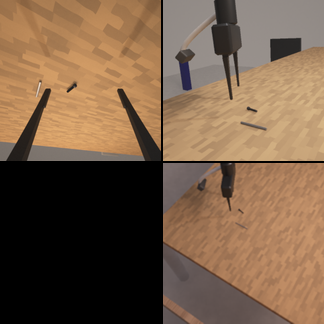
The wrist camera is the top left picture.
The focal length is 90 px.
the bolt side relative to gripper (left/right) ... Left.
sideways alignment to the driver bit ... 4.1 inches left.
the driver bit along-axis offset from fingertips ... 1.6 inches.
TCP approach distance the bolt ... 1.5 inches.
